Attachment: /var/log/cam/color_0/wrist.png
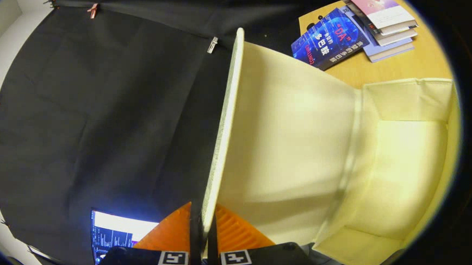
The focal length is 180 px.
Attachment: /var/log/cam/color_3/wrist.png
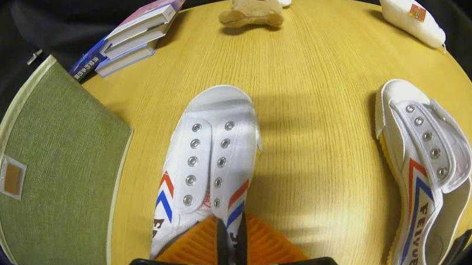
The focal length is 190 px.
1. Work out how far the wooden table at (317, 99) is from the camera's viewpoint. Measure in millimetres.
Approx. 209 mm
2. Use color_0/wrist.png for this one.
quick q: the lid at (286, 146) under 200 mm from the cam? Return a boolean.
True
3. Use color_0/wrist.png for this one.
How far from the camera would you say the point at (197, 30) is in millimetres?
Approx. 698 mm
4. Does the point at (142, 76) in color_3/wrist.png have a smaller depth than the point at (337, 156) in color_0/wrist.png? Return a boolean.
False
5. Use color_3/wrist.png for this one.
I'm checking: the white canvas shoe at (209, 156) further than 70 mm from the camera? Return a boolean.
True
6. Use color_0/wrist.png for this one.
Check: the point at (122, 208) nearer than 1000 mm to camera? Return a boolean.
True
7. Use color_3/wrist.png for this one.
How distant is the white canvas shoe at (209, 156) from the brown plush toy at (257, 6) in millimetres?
Approx. 319 mm
